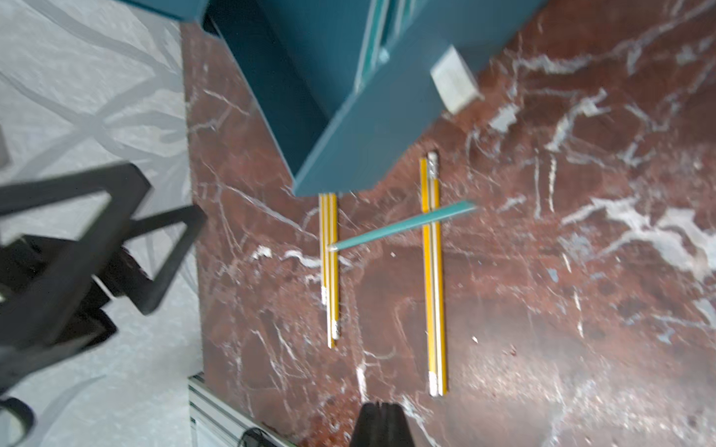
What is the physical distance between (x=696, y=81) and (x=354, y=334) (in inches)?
12.43

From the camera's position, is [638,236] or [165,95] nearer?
[638,236]

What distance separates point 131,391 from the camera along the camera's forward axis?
60.2cm

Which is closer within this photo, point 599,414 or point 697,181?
point 697,181

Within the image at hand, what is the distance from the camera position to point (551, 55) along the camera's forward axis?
21.1 centimetres

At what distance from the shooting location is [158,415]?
2.064 ft

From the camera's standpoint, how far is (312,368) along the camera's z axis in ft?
1.32

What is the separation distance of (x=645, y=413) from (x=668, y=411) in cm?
1.1

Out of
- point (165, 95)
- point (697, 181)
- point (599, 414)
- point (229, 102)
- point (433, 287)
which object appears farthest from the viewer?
point (165, 95)

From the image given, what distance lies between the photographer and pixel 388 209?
0.31 meters

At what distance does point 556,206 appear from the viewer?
0.21 metres

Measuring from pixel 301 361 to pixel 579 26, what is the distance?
0.41 m

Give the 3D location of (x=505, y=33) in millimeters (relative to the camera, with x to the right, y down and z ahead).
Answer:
(72, -86, 158)

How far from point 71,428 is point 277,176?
510 mm

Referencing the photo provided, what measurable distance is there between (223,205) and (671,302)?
52.1cm

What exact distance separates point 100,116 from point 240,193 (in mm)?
293

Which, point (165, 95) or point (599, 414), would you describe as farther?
point (165, 95)

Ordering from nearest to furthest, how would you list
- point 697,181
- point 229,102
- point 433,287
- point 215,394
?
point 697,181 → point 433,287 → point 229,102 → point 215,394

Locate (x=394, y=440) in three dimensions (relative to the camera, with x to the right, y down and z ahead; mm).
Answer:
(9, 46, 75)

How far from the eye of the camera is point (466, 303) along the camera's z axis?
0.26m

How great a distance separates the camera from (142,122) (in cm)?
61.5

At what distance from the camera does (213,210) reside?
1.813 feet

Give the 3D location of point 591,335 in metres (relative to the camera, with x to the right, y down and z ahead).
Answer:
(0.150, 0.067, 0.204)
